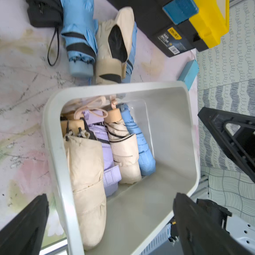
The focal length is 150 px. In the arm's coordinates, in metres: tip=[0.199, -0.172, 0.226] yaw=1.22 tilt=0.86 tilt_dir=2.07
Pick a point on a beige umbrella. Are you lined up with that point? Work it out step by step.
Beige umbrella: at (86, 174)
Spot straight below the gripper: (70, 181)
Offset right in the image ≈ 0.032 m
Offset up in the image ≈ 0.000 m
Image right, in the arm's axes = (cos(yaw), sin(yaw)) = (cos(1.22), sin(1.22)) = (0.344, 0.939)
Image up, in the arm's axes = (-sin(yaw), cos(yaw)) = (-0.939, 0.344)
Move = offset right × image right + offset up × image up = 0.032 × (0.344, 0.939) + 0.000 × (-0.939, 0.344) = (0.011, 0.030) m
New position = tip + move = (0.199, -0.172) + (0.011, 0.030) = (0.210, -0.142) m
Length of the move = √(0.011² + 0.030²) = 0.032 m
Lined up (within 0.02 m)? 0.032 ≥ 0.02, so no
